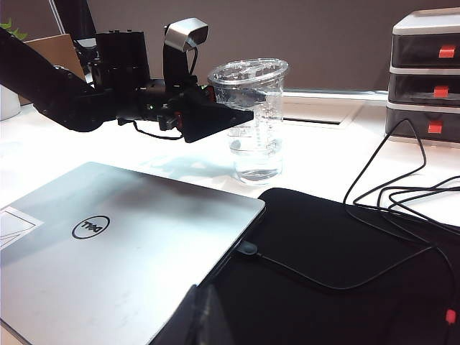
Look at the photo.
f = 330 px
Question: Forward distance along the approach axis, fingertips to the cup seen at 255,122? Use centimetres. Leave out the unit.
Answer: 29.9

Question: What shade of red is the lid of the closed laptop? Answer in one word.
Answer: Silver

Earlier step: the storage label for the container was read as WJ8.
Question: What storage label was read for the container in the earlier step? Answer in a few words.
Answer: The label was WJ8.

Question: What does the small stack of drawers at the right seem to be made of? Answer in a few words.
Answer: Plastic

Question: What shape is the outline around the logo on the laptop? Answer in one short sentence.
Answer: The outline around the logo is round.

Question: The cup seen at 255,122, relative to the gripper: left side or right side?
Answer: right

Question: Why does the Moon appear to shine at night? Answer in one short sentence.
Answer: The Moon reflects light from the Sun.

